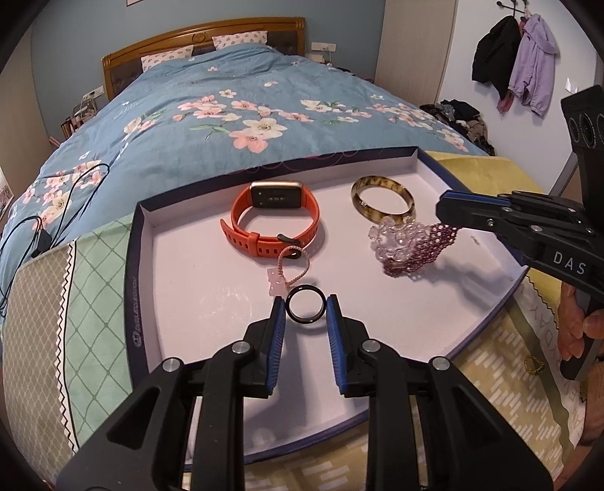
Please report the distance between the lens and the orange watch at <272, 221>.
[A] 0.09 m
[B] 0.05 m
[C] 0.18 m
C
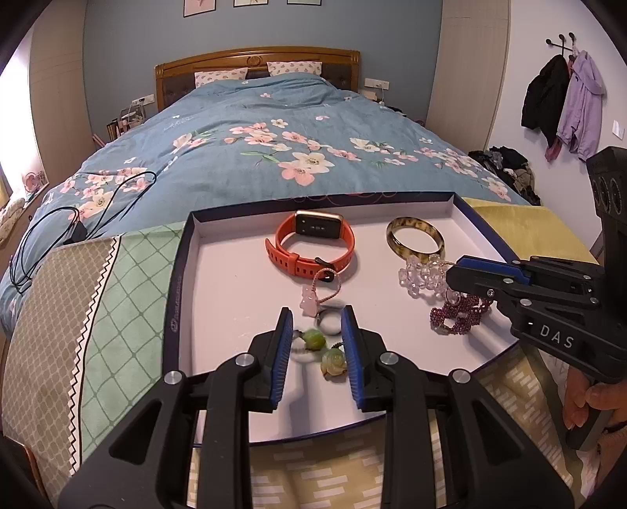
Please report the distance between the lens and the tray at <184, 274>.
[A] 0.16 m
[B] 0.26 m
A
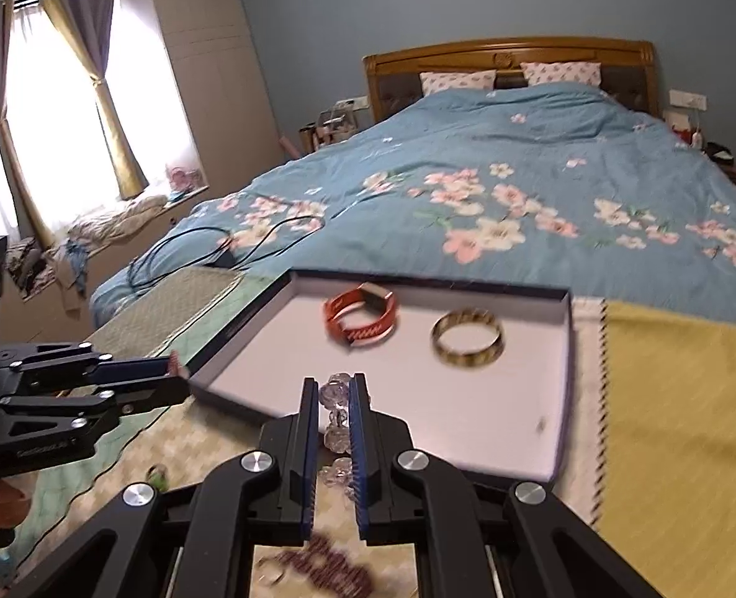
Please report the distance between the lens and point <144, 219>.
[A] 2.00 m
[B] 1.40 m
A
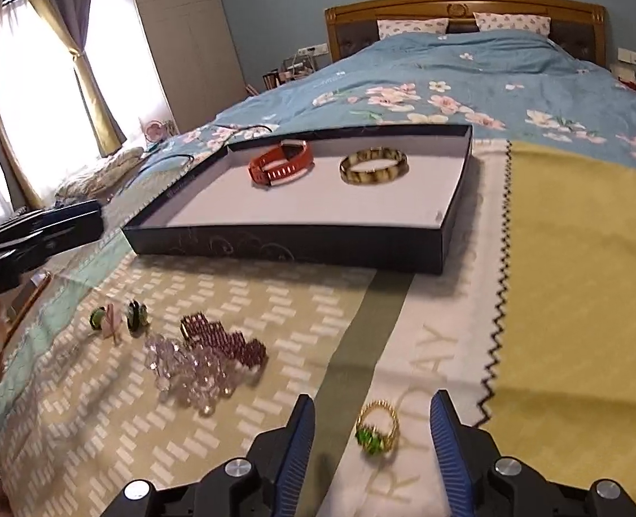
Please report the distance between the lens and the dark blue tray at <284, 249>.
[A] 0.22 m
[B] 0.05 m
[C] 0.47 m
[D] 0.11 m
A
